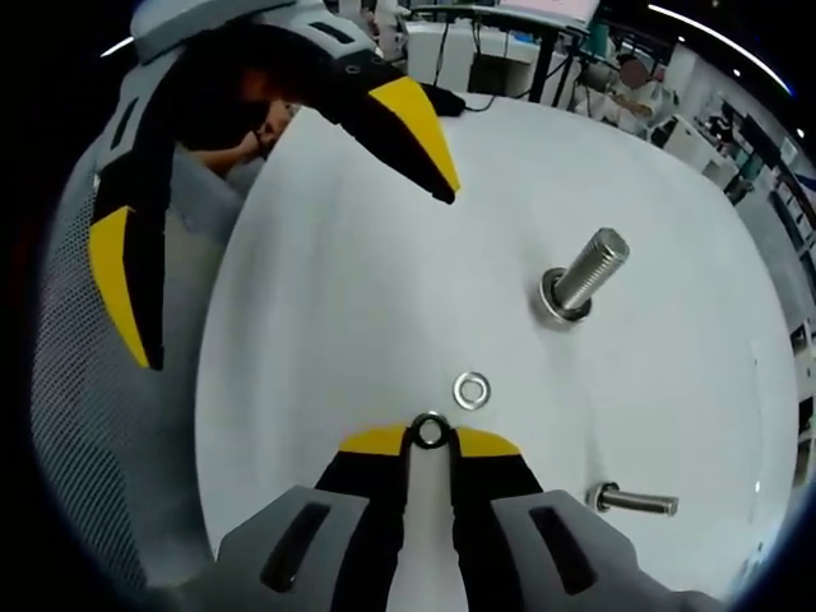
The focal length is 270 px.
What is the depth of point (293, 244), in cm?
17.2
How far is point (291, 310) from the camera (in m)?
0.150
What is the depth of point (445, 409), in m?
0.128
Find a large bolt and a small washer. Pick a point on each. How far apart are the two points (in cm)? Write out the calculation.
Large bolt: pixel (568, 290), depth ≈ 12.4 cm
Small washer: pixel (472, 376), depth ≈ 13.5 cm
Difference across the image ≈ 6.7 cm
Depth difference = 13.5 − 12.4 = 1.1 cm
Distance = √(difference across the image² + depth difference²) = √(6.7² + 1.1²) = 6.8 cm
